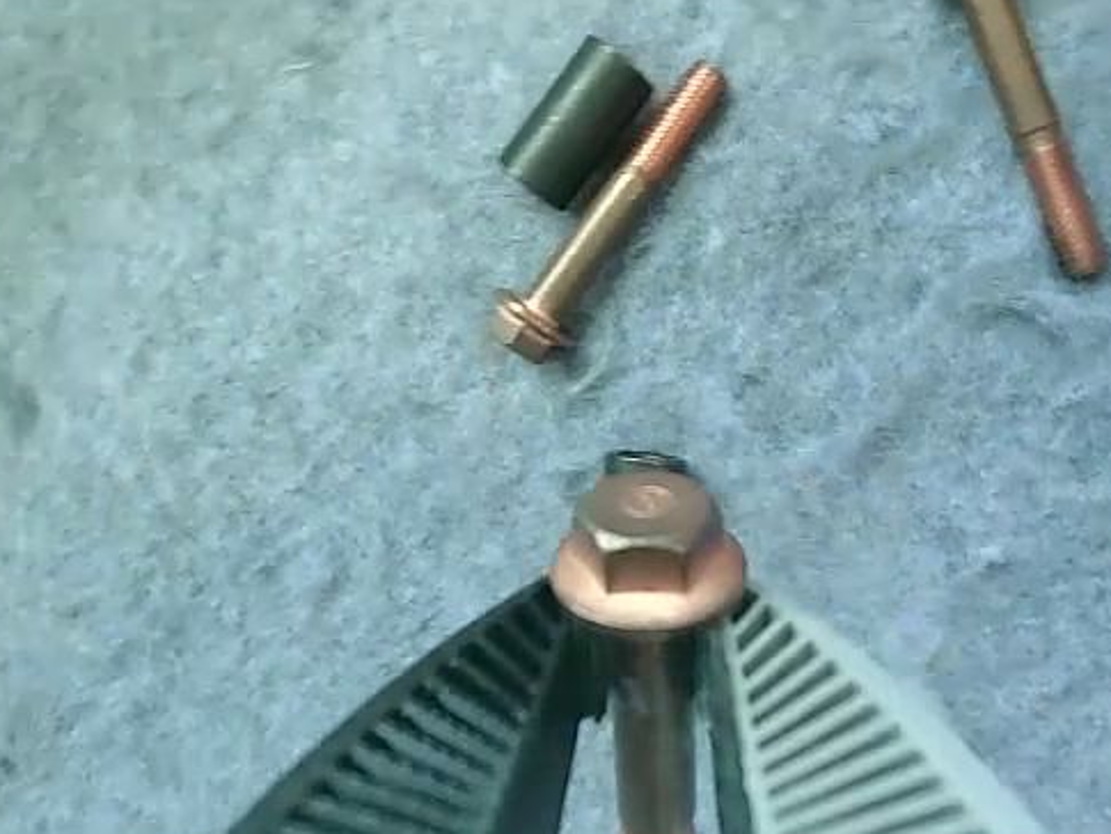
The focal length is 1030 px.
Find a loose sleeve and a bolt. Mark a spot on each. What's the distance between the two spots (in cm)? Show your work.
Loose sleeve: pixel (580, 120), depth: about 21.7 cm
Bolt: pixel (649, 628), depth: about 11.5 cm
Gap across the image: about 8.7 cm
Depth gap = 21.7 - 11.5 = 10.2 cm
Distance = sqrt(gap across the image^2 + depth gap^2) = sqrt(8.7^2 + 10.2^2) = 13.4 cm
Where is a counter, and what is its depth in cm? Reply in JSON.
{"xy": [214, 445], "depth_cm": 25.4}
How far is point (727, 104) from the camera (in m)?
0.23
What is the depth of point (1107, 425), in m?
0.21
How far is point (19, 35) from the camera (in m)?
0.26
